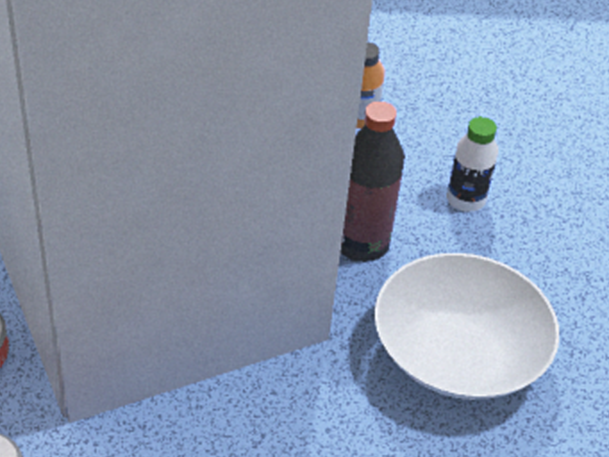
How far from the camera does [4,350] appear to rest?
46.49 inches

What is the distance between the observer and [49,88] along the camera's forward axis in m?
0.859

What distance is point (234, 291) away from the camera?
1.118m

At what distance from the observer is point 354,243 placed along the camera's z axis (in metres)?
1.299

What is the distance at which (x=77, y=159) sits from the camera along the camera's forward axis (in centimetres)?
91.9

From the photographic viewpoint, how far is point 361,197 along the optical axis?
1.248m

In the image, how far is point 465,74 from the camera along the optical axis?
1.544 metres

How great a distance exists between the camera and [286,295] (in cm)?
115.7
